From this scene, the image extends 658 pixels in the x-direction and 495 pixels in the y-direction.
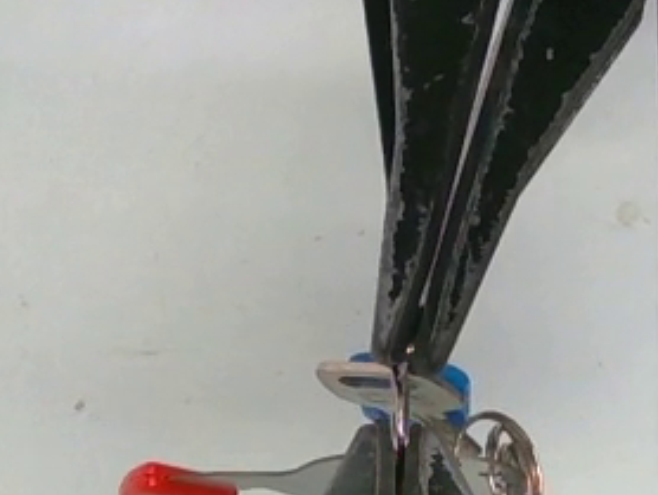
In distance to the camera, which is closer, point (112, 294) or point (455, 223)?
point (455, 223)

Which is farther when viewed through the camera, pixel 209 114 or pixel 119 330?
pixel 209 114

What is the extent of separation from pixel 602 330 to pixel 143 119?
244 mm

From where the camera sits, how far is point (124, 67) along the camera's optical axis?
48.8cm

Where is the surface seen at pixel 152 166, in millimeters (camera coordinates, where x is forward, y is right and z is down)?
(457, -83, -38)

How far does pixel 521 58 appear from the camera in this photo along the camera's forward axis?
0.386 feet

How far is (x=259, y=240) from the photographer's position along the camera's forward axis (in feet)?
1.42

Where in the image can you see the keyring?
[502,467]

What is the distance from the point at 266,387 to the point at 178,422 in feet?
0.13

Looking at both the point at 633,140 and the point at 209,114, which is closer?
the point at 633,140

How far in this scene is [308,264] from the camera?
423 millimetres

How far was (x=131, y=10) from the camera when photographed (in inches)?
19.85

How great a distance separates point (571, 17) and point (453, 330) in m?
0.05

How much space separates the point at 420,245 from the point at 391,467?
3.3 cm

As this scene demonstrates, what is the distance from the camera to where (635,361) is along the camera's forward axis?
0.38 meters

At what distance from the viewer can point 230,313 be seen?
41.6 cm

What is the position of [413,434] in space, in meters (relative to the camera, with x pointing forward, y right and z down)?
(0.132, 0.012, 0.027)

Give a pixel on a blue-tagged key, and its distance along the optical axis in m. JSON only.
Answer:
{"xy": [453, 387], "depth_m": 0.154}

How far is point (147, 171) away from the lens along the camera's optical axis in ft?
1.50
